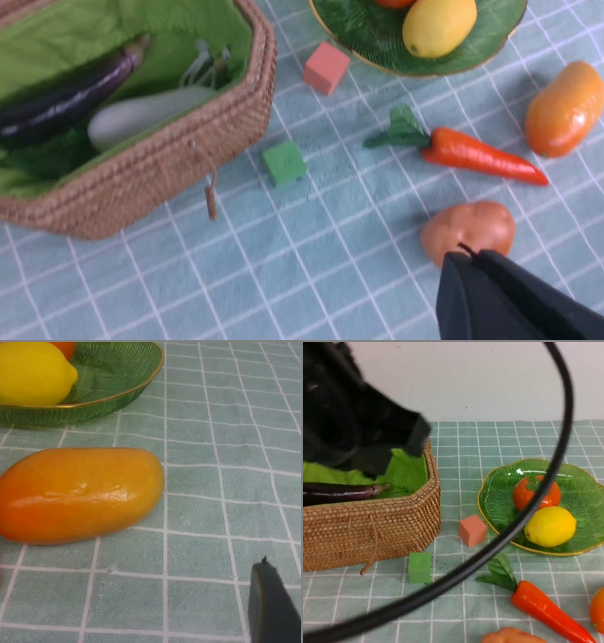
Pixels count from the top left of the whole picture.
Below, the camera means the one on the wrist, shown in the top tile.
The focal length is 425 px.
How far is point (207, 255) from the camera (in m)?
0.42
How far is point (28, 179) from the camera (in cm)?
35.4
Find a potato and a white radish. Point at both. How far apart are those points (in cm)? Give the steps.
Potato: at (467, 231), depth ≈ 38.8 cm
White radish: at (142, 115), depth ≈ 37.3 cm
Offset across the image ≈ 30.7 cm
Depth offset = 38.8 - 37.3 = 1.5 cm
Straight-line distance = √(offset across the image² + depth offset²) = √(30.7² + 1.5²) = 30.7 cm
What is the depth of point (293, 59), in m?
0.48
